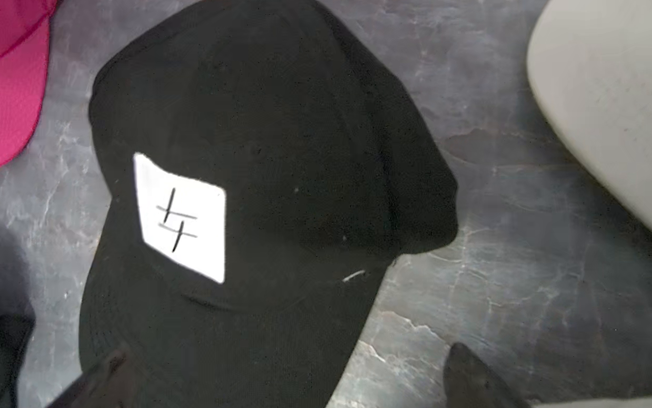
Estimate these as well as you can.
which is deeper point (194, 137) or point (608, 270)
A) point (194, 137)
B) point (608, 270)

B) point (608, 270)

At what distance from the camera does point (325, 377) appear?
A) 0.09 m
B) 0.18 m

B) 0.18 m

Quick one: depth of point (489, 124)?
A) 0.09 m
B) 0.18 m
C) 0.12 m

B) 0.18 m

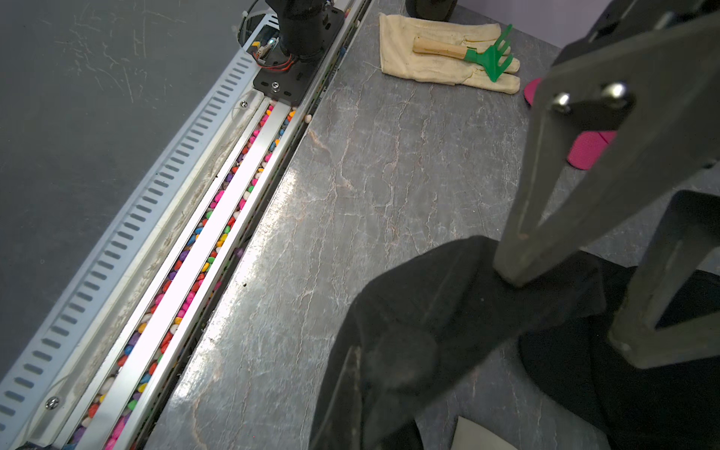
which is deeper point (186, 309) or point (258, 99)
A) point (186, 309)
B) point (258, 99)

B) point (258, 99)

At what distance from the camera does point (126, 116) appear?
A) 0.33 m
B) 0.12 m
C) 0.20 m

A) 0.33 m

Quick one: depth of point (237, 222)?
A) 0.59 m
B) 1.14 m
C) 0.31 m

C) 0.31 m

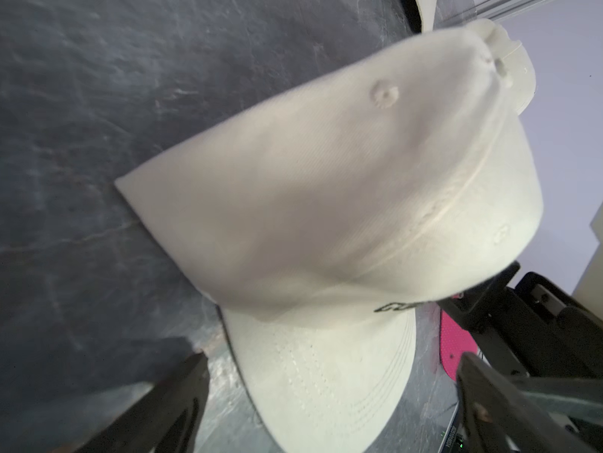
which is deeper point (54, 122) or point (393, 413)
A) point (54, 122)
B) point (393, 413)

B) point (393, 413)

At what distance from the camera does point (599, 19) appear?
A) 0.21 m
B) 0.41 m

B) 0.41 m

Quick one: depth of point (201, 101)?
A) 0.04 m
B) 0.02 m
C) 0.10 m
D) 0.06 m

C) 0.10 m

